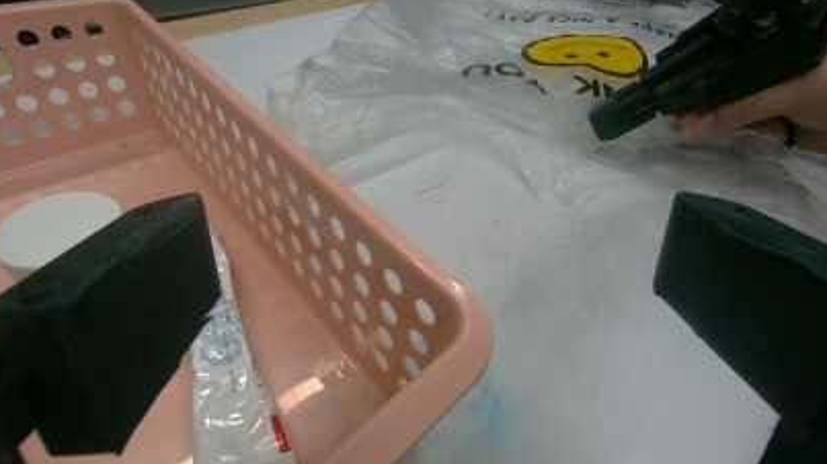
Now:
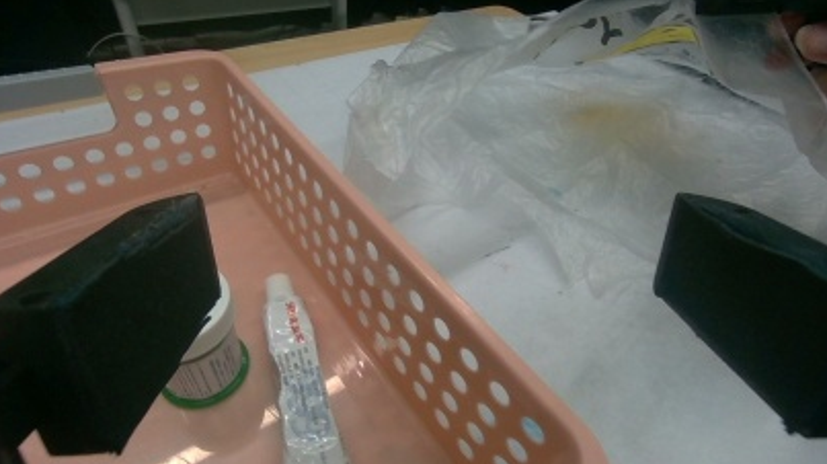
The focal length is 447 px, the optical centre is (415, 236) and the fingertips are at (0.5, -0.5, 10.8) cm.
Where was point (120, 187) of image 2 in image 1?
[28, 146]
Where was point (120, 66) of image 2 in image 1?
[7, 9]
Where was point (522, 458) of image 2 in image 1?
[423, 350]
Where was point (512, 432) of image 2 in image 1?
[411, 323]
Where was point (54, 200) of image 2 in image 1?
out of view
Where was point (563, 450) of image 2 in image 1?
[448, 322]
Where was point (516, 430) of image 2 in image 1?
[414, 319]
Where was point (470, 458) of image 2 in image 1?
[385, 368]
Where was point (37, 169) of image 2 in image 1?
out of view
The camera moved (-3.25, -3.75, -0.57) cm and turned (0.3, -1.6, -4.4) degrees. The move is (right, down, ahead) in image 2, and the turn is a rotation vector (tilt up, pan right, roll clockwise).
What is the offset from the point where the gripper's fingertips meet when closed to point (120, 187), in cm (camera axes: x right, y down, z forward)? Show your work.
Same point in image 1: (28, 146)
Lens distortion: small
Without the rotation = (28, 146) rotated by (-0.3, 1.6, 4.4) degrees = (57, 122)
Disparity in y = 122 − 187 = -65 px
Pixels from centre = 122 − 236 = -114 px
Depth = (focal length × move down − pixels from centre × move ahead) ÷ disparity = (447 × (-3.75) − (-114) × (-0.57)) ÷ (-65) = (-1676.25 − 64.98) ÷ (-65) = -1741.23 ÷ (-65) = 26.8 cm
Right of the camera ≈ -17.9 cm
Down from the camera ≈ -3.0 cm
From the fingertips = (right, down, depth) − fingertips = (-17.9, -3.0, 26.8) − (0.5, -0.5, 10.8) = (-18.4, -2.5, 16.0) cm
Between the fingers? no
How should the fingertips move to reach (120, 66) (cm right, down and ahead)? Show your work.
Same point in image 1: (7, 9)
Lens distortion: small
Without the rotation = (7, 9) rotated by (-0.3, 1.6, 4.4) degrees = (48, -12)
Disparity in y = -12 − 66 = -78 px
Pixels from centre = -12 − 236 = -248 px
Depth = (focal length × move down − pixels from centre × move ahead) ÷ disparity = (447 × (-3.75) − (-248) × (-0.57)) ÷ (-78) = (-1676.25 − 141.36) ÷ (-78) = -1817.61 ÷ (-78) = 23.3 cm
Right of the camera ≈ -15.6 cm
Down from the camera ≈ -9.0 cm
From the fingertips = (right, down, depth) − fingertips = (-15.6, -9.0, 23.3) − (0.5, -0.5, 10.8) = (-16.1, -8.5, 12.5) cm
Between the fingers? no
